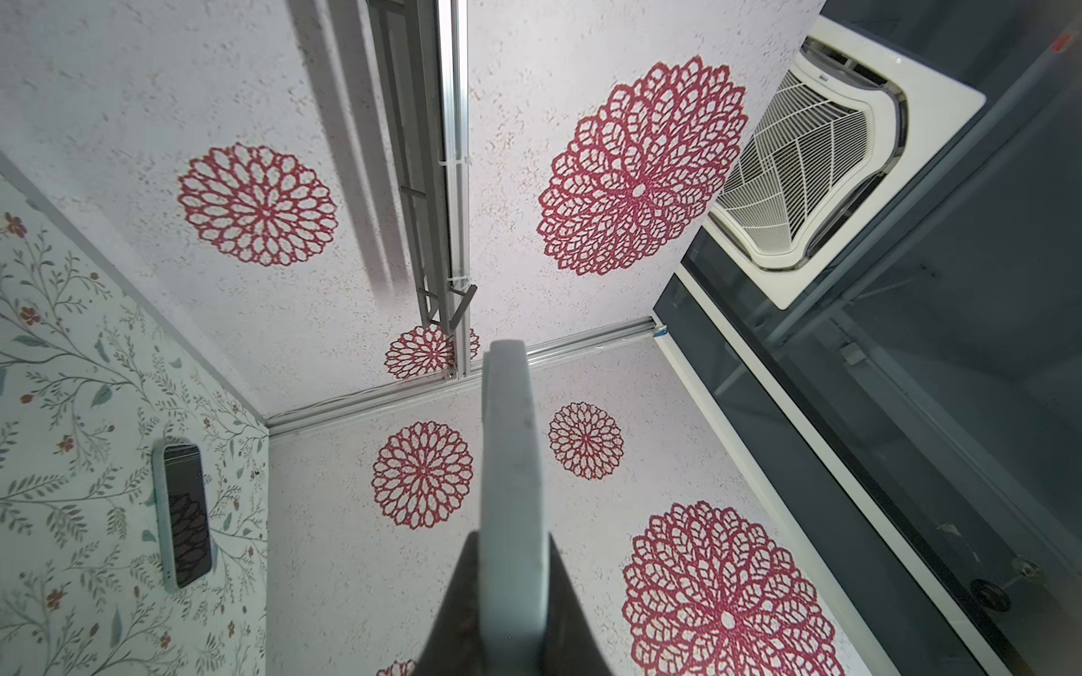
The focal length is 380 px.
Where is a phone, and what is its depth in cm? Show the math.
Pixel: (174, 456)
Endpoints: (158, 517), (207, 511)
Size in pixels = sqrt((207 - 158)**2 + (517 - 511)**2) = 49 px
True size ~ 5.9 cm
Depth = focal length * true size / size in pixels = 380 * 5.9 / 49 = 45.8 cm
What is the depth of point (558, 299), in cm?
82.6
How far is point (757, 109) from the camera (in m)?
0.615
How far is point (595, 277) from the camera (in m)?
0.810
